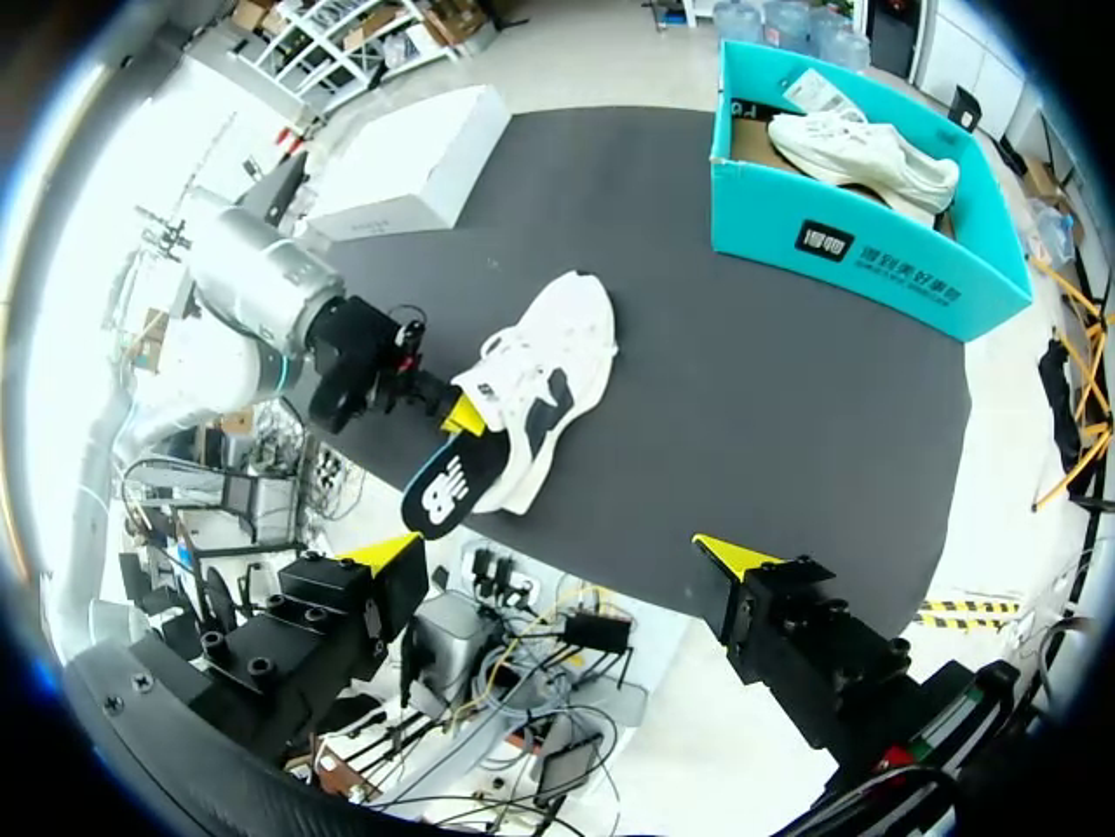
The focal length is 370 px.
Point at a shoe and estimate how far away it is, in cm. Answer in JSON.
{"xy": [554, 349], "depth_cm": 35.7}
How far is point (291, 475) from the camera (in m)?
1.55
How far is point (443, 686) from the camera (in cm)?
88.6
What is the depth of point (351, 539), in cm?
150.7
